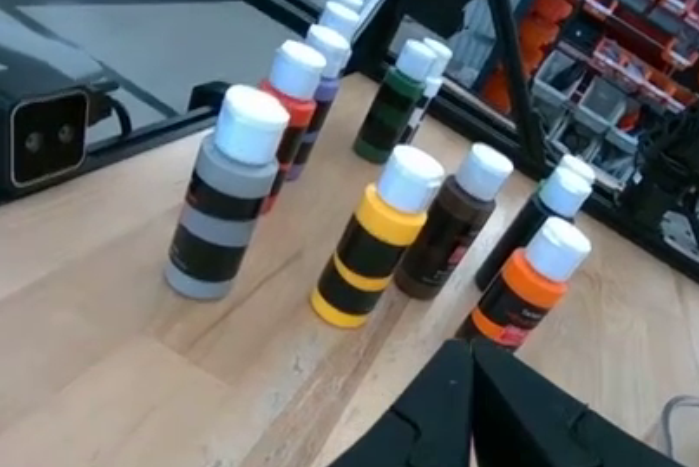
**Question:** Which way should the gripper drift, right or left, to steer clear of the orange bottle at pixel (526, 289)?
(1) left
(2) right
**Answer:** 1

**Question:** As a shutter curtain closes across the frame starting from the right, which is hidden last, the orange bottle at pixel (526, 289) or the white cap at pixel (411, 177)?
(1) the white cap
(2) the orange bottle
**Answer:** 1

